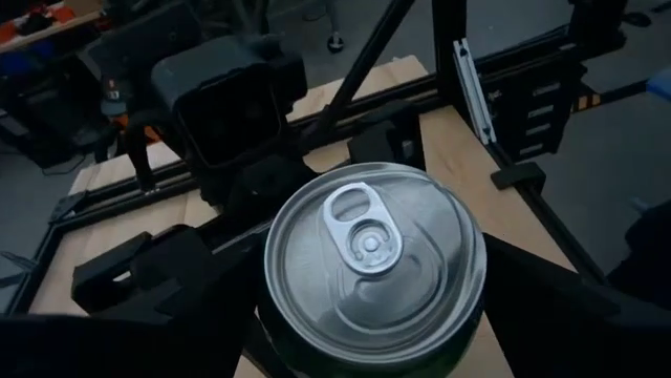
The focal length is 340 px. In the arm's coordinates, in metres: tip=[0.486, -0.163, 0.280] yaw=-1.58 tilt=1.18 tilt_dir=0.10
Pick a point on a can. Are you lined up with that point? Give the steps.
Can: at (375, 256)
Where the gripper would land if lowered straight down: (369, 251)
Offset right in the image ≈ 0.004 m
Offset up in the image ≈ -0.016 m
Image right, in the arm's axes = (cos(yaw), sin(yaw)) = (cos(-1.58), sin(-1.58)) = (-0.009, -1.000)
Image up, in the arm's axes = (-sin(yaw), cos(yaw)) = (1.000, -0.009)
Move = offset right * image right + offset up * image up = 0.004 * (-0.009, -1.000) + (-0.016) * (1.000, -0.009) = (-0.016, -0.004) m
Target = tip + move = (0.486, -0.163) + (-0.016, -0.004) = (0.470, -0.167) m
Length of the move = sqrt((-0.016)^2 + (-0.004)^2) = 0.016 m
Lined up (within 0.02 m)? 0.016 < 0.02, so yes
